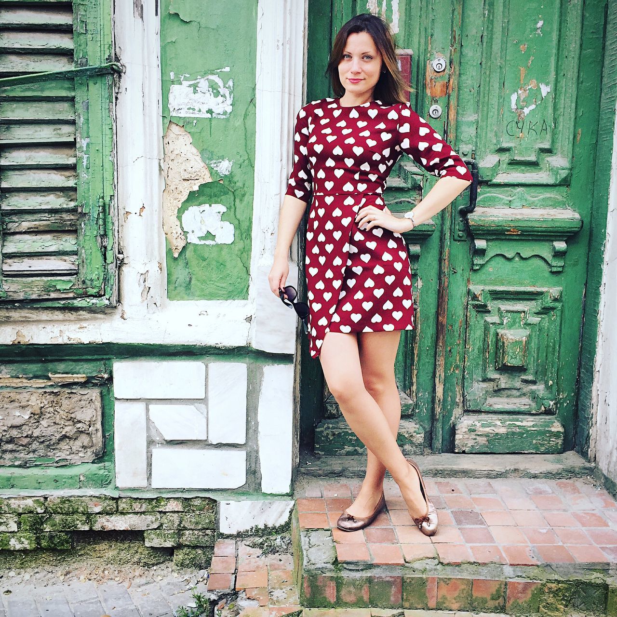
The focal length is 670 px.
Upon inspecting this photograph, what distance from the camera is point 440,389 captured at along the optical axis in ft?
10.8

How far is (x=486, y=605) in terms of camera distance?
8.05ft

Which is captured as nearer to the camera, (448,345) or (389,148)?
(389,148)

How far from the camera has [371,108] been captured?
2521mm

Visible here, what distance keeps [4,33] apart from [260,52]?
39.8 inches

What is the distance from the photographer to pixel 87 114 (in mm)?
2705

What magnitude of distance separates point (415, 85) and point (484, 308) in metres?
1.09

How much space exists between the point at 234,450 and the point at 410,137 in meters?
1.48

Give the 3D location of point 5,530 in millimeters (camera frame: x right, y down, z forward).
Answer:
(-1305, 958, 2906)

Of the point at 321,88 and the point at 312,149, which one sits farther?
the point at 321,88

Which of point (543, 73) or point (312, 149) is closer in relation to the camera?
point (312, 149)

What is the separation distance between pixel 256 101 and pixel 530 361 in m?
1.76

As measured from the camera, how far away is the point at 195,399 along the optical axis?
113 inches

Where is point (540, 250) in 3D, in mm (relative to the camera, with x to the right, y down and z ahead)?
(1097, -272, 3188)

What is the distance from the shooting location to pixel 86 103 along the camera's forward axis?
270 cm

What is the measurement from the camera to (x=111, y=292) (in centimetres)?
279

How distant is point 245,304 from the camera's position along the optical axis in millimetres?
2857

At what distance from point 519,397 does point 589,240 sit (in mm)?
820

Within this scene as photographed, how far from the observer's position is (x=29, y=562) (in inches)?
116

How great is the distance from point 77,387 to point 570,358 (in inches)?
90.3

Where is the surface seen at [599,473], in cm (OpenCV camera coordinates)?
(135, 77, 313)
